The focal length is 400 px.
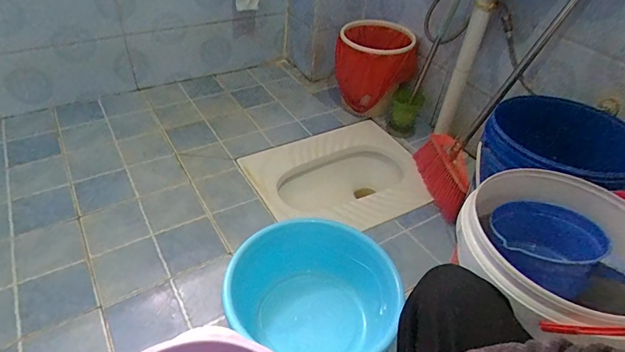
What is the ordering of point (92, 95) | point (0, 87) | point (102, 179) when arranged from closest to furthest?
point (102, 179) → point (0, 87) → point (92, 95)

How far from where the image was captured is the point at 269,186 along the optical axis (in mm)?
1157

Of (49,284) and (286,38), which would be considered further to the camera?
(286,38)

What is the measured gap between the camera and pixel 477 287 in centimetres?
45.1

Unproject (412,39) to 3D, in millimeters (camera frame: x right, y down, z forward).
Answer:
(331, -451, 1316)

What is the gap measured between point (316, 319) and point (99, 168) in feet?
2.563

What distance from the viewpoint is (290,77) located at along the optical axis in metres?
1.586

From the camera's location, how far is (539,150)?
40.75 inches

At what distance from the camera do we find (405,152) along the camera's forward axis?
134.6cm

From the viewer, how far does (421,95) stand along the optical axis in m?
1.445

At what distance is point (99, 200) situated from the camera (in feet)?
3.501

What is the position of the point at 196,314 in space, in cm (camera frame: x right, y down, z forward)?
(-24.5, 29.3, 84.1)

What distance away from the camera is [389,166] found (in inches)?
52.30

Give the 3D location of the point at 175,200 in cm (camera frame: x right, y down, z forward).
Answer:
(-37.4, 6.6, 108.0)

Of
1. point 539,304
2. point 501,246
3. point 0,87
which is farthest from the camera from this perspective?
point 0,87

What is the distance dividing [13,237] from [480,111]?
1.283 meters

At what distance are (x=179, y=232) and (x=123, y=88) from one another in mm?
729

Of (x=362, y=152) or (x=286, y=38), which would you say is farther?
(x=286, y=38)

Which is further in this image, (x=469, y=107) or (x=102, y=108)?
(x=102, y=108)

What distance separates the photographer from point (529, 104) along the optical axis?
3.001ft

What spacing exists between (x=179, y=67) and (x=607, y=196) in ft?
4.550

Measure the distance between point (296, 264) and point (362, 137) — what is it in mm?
646

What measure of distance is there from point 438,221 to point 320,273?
1.308ft
